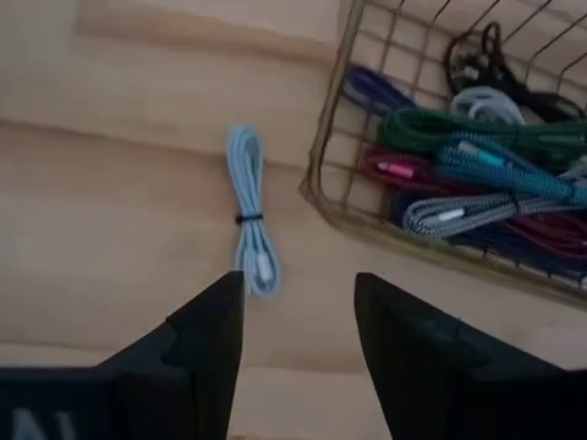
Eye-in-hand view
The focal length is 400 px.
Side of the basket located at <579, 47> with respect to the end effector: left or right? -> right
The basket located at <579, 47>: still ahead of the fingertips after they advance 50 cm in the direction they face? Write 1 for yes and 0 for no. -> 0
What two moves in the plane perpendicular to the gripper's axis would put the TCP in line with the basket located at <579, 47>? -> right by 24.3 cm; up by 8.2 cm
